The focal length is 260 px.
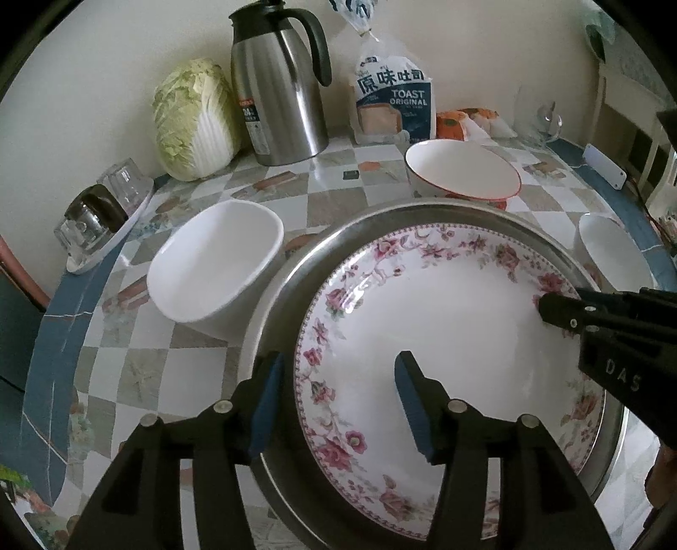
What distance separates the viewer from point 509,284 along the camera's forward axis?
5.89 inches

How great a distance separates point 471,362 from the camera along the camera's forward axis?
0.428 feet

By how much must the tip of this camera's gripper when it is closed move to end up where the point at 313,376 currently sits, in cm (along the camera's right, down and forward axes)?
(-1.1, 0.6, -1.2)

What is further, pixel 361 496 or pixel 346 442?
pixel 346 442

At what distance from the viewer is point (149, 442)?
0.176 feet

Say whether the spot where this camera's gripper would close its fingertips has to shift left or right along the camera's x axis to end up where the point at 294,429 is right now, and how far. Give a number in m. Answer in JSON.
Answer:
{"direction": "left", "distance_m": 0.018}

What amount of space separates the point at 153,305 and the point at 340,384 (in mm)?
231

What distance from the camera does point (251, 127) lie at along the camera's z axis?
1.042 ft

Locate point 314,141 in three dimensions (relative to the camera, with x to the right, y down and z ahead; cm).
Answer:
(-3.6, -23.0, 35.4)

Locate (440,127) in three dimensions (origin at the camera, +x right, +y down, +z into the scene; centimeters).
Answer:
(16.6, -26.3, 33.5)

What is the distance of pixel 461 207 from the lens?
16.7 centimetres

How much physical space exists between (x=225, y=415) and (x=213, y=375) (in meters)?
0.128

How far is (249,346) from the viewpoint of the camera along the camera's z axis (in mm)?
122

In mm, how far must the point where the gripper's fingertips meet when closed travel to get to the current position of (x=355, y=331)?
22

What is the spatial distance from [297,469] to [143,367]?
19.8cm

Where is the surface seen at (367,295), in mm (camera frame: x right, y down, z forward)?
(18, 3, 156)

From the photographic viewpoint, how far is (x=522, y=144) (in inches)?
13.75

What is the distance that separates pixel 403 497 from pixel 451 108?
58.5 cm

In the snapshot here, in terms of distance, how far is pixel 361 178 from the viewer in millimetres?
302

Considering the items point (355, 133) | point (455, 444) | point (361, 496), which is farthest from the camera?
point (355, 133)

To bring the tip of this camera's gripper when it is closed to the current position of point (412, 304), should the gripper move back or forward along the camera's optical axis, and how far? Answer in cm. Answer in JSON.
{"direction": "forward", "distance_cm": 2.4}

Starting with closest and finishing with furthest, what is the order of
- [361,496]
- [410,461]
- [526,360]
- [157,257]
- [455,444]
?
[455,444] < [361,496] < [410,461] < [526,360] < [157,257]

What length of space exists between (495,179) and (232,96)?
391 mm

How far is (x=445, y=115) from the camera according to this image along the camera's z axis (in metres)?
0.339

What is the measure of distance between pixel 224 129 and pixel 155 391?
0.369 meters

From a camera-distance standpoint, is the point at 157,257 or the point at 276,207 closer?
the point at 157,257
